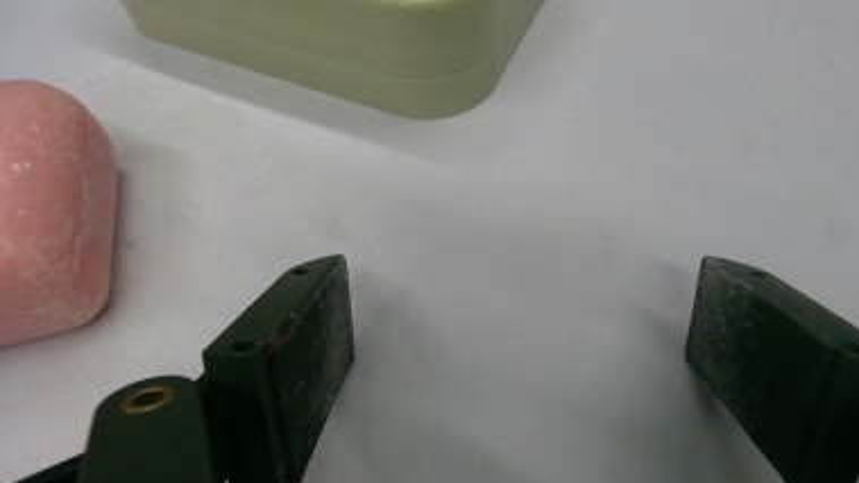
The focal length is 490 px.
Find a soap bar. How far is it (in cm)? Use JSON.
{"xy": [44, 214], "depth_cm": 9.2}
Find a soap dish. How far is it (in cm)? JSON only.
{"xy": [375, 53], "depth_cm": 12.1}
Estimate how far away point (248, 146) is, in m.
0.130
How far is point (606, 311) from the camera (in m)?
0.109
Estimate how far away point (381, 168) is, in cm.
12.7
